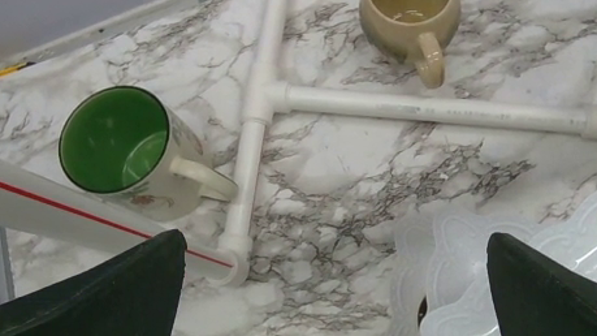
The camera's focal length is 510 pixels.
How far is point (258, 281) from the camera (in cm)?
50.7
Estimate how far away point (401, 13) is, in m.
0.536
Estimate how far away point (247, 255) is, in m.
0.495
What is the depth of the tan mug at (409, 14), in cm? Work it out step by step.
Physical span ≈ 9.8 cm
Endpoints: (360, 0), (456, 28)
Span in pixels = sqrt((456 - 360)^2 + (28 - 0)^2) = 100 px
Depth = focal length * physical span / span in pixels = 510 * 9.8 / 100 = 50.0 cm
